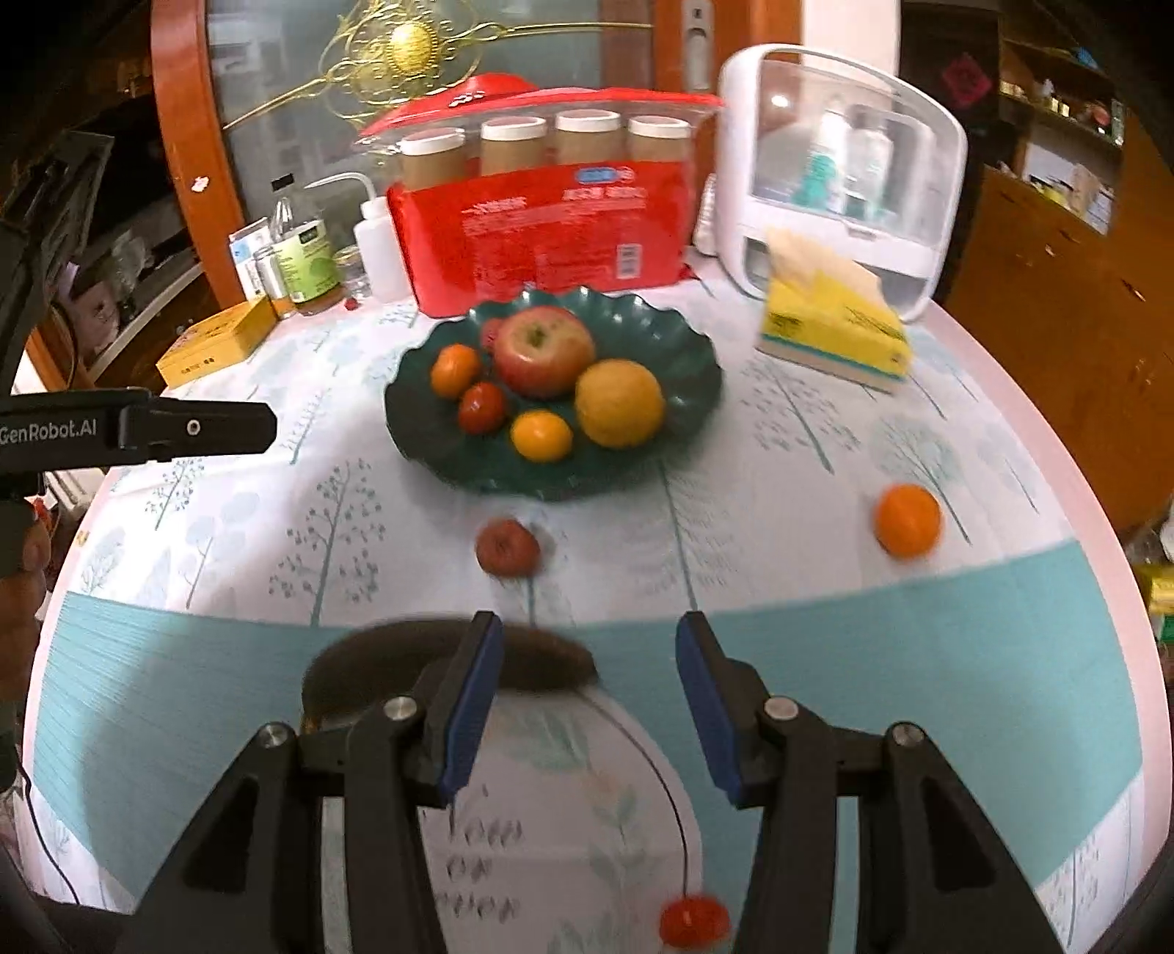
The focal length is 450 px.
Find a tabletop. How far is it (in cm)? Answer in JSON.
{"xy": [734, 514], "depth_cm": 24.8}
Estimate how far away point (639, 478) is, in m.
0.27
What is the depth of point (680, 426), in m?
0.27
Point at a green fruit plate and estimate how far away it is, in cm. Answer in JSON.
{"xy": [441, 441], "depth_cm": 28.0}
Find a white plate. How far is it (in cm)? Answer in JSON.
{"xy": [573, 845], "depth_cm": 14.8}
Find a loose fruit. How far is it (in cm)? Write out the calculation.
Pixel: (508, 547)
Opposite edges: (474, 548), (543, 548)
Apparent span = 543 - 474 = 69 px
Actual span ≈ 3.4 cm
Depth = focal length * actual span / apparent span = 450 * 3.4 / 69 = 22.2 cm
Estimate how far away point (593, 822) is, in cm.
15.4
